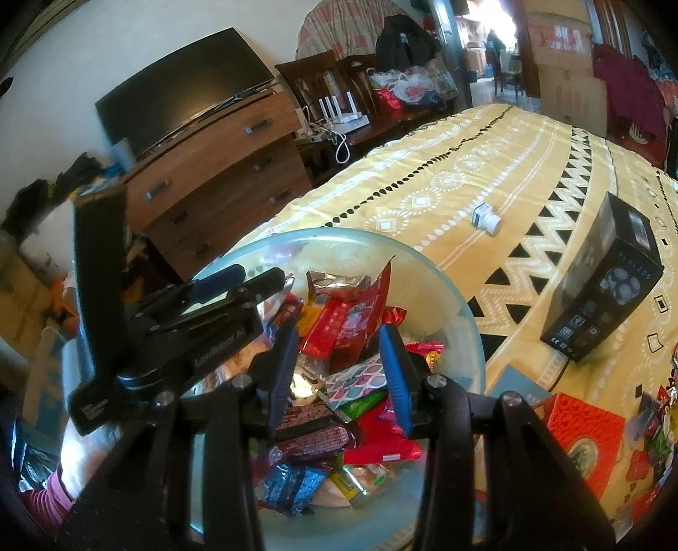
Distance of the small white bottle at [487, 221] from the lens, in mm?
383
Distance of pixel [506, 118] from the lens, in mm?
706
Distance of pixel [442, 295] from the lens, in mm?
222
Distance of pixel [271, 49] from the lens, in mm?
1088
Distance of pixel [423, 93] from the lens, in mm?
1367
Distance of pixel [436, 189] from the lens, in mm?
507
